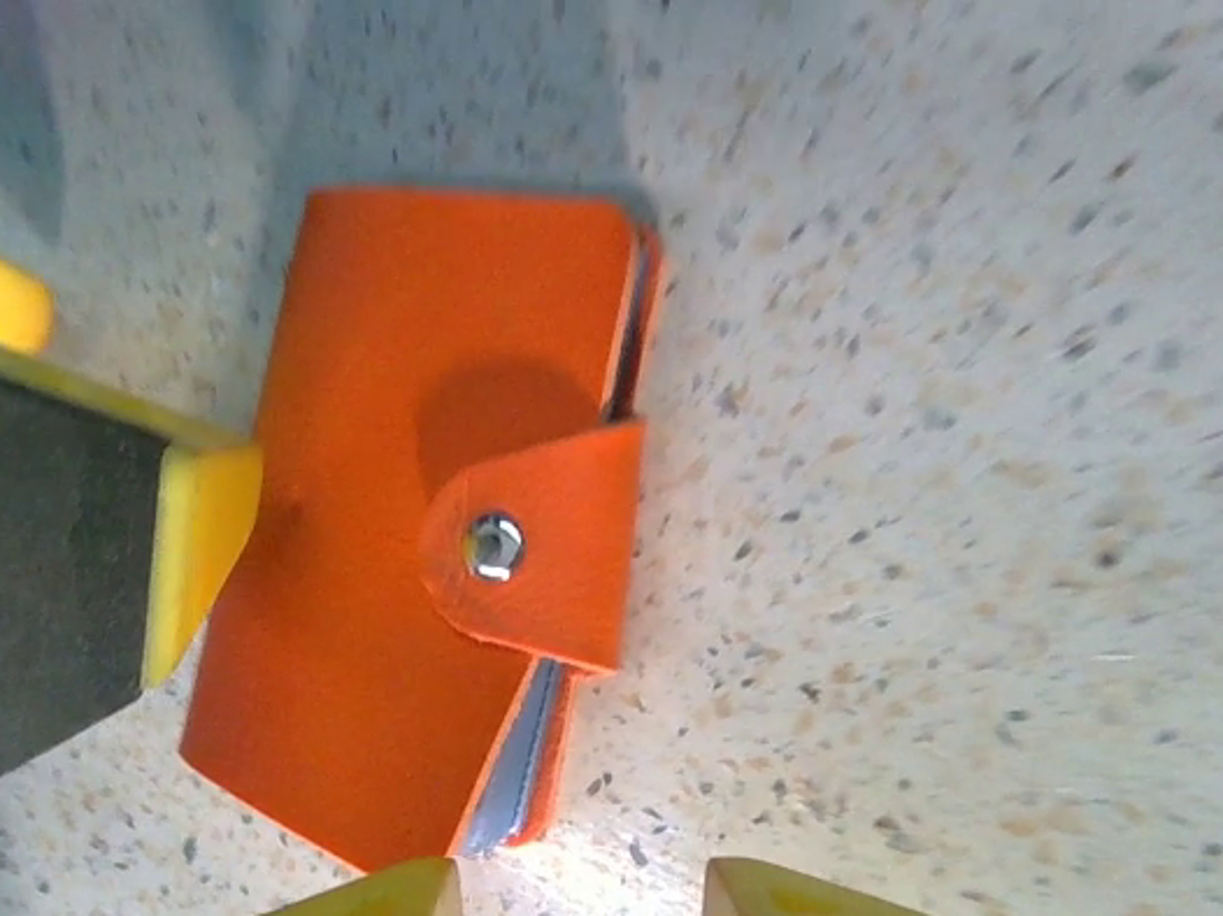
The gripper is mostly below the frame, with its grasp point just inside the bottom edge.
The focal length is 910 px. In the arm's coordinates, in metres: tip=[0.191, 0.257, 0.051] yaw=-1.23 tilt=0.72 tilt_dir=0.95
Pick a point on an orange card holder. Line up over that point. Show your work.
Orange card holder: pixel (422, 598)
Spot straight below the gripper: (718, 836)
Offset right in the picture ~ -0.039 m
Offset up in the picture ~ 0.035 m
Picture right, in the arm's axes = (cos(yaw), sin(yaw)) = (cos(-1.23), sin(-1.23)) = (0.334, -0.942)
Picture up, in the arm's axes = (-sin(yaw), cos(yaw)) = (0.942, 0.334)
Move = offset right * picture right + offset up * picture up = -0.039 * (0.334, -0.942) + 0.035 * (0.942, 0.334) = (0.020, 0.048) m
New position = tip + move = (0.191, 0.257) + (0.020, 0.048) = (0.211, 0.305) m
Length of the move = sqrt(0.020**2 + 0.048**2) = 0.052 m
Lined up before moving (within 0.02 m)? 0.052 >= 0.02, so no
